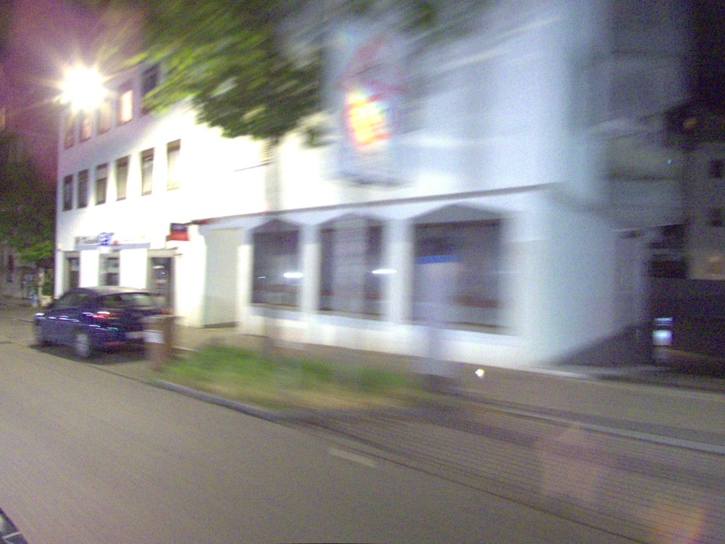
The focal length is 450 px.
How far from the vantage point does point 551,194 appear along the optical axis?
7.66 m

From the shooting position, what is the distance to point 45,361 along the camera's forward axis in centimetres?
882

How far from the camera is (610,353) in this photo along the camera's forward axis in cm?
1201

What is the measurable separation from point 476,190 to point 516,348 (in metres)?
2.58

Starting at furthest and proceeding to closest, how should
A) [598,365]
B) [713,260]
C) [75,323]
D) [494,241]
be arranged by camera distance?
1. [713,260]
2. [598,365]
3. [75,323]
4. [494,241]

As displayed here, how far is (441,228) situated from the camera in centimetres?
856

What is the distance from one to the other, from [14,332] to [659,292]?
2509 centimetres

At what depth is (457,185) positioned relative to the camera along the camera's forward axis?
7650 millimetres

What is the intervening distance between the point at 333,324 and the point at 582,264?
5346 mm

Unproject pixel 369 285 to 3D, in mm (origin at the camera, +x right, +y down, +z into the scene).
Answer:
(153, 280, 9642)

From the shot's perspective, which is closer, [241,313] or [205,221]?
[205,221]

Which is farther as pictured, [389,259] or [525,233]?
[389,259]

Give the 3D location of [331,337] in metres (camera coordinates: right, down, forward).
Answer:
(-0.70, 1.43, 10.10)

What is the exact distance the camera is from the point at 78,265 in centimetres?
1915

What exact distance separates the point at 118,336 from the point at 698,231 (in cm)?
3057

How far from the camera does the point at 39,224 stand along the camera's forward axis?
70.9ft

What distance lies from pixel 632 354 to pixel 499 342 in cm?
947

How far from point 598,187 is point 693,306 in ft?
54.2

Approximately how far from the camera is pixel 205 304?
1333cm

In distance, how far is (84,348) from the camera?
8822mm

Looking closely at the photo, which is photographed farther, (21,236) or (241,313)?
(21,236)

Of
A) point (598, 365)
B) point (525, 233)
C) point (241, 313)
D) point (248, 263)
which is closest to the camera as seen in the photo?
point (525, 233)

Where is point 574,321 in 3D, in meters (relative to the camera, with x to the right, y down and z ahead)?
(4.15, 0.95, 9.17)
